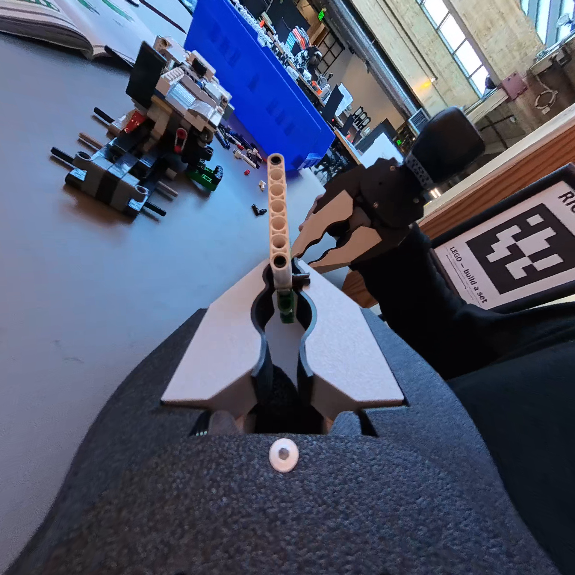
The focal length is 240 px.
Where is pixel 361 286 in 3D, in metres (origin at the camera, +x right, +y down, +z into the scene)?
(0.273, -0.005, 0.892)

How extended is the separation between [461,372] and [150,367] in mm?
392

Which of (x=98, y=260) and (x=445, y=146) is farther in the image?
(x=445, y=146)

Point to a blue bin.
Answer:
(264, 84)

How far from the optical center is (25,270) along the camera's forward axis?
11.4 cm

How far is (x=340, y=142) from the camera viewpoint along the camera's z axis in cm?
286.1

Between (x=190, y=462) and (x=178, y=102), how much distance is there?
0.814 feet

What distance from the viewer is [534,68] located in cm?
350.0

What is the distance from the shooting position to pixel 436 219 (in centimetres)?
73.9

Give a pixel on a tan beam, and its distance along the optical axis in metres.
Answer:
(277, 211), 0.101 metres

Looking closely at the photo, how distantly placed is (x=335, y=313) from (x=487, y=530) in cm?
6.4

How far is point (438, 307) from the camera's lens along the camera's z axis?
1.177 feet

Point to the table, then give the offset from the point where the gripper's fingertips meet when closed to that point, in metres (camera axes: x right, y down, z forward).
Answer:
[78,295], offset (-0.108, 0.019, -0.029)

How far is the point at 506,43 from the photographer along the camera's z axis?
144.96 inches

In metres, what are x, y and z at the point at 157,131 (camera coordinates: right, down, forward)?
(-0.114, -0.136, 0.210)

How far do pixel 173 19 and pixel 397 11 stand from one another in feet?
23.464

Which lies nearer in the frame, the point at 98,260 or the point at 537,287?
the point at 98,260

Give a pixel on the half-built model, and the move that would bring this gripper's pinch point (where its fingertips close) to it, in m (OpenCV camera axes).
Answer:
(149, 130), offset (-0.117, -0.118, 0.052)

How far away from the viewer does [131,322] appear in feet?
0.444

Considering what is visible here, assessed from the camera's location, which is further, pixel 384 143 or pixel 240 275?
pixel 384 143

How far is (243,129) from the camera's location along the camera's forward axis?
17.67 inches
